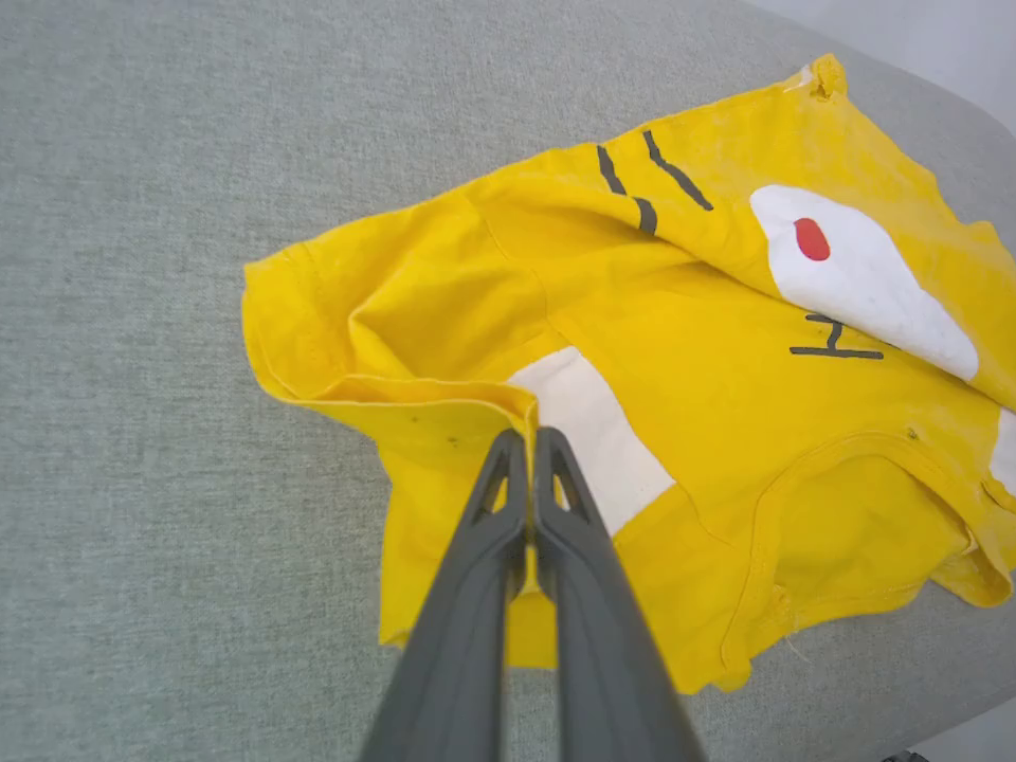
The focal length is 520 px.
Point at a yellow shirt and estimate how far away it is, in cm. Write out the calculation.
Location: (724, 423)
Edges: (607, 141), (783, 637)
Span in pixels = sqrt((783 - 607)**2 + (637 - 141)**2) = 526 px
Real span ~ 20.6 cm
Depth = focal length * real span / span in pixels = 520 * 20.6 / 526 = 20.4 cm
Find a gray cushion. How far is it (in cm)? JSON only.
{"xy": [87, 316], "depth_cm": 13.8}
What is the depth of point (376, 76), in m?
0.200
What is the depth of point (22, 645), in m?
0.118
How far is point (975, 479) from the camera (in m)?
0.243
